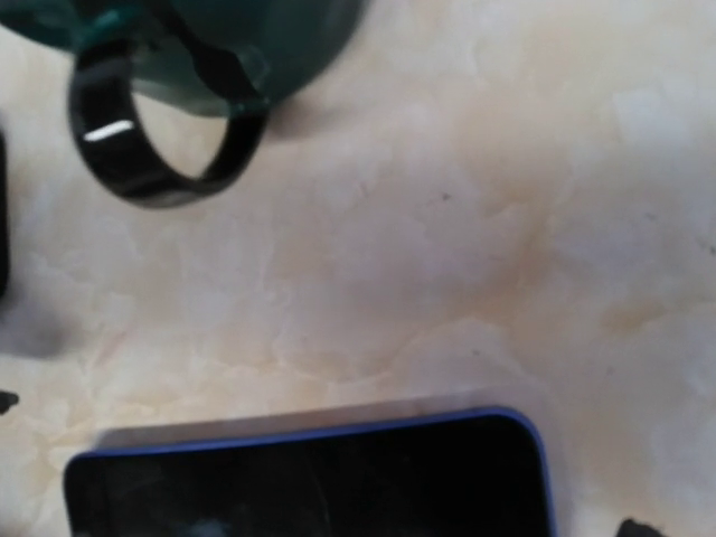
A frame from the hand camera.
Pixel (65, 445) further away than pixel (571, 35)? yes
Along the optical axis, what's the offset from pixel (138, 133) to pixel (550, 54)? about 46mm
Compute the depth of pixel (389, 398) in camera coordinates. about 148mm
